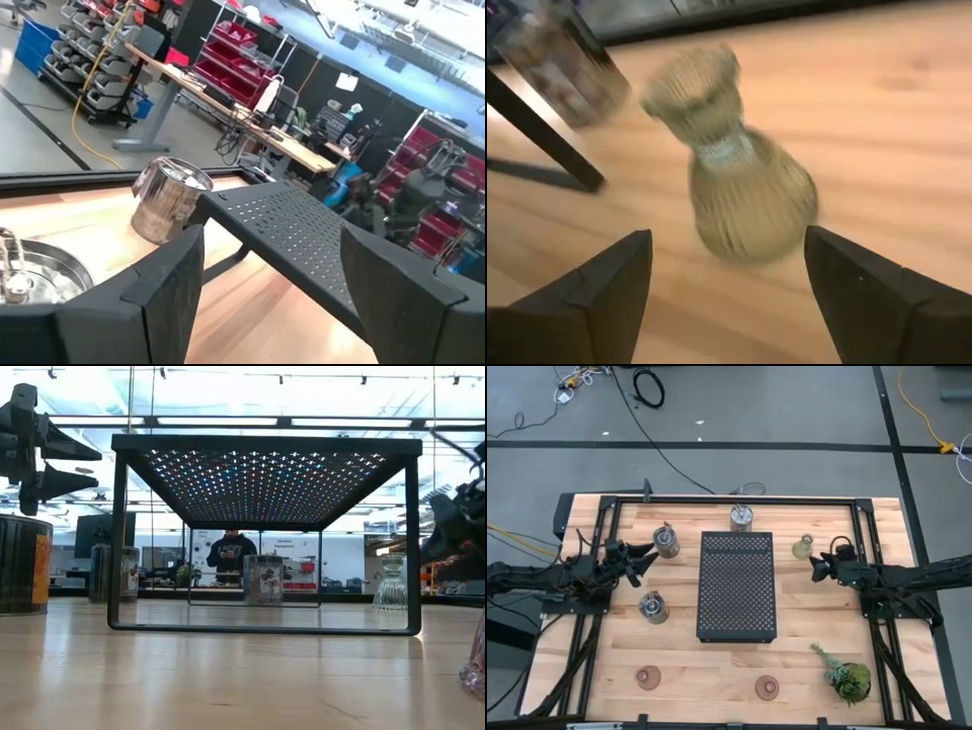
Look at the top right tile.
Question: Which one is closer to the lens, point (x=907, y=200) or point (x=514, y=286), in this image?
(A) point (x=514, y=286) (B) point (x=907, y=200)
Answer: (B) point (x=907, y=200)

Question: Which one is closer to the lens, point (x=771, y=294) or point (x=866, y=136), in this image?
(A) point (x=866, y=136) (B) point (x=771, y=294)
Answer: (B) point (x=771, y=294)

Question: Which one is closer to the lens, point (x=950, y=237) or point (x=564, y=112), in this image?
(A) point (x=950, y=237) (B) point (x=564, y=112)
Answer: (A) point (x=950, y=237)

Question: How far away from the viewer does point (x=725, y=128) sit?
(A) 18.3 centimetres (B) 26.1 centimetres (C) 12.8 centimetres
Answer: (C) 12.8 centimetres

Question: how far point (x=907, y=200) from point (x=564, y=112)
(A) 16.5 centimetres (B) 27.8 centimetres
Answer: (B) 27.8 centimetres

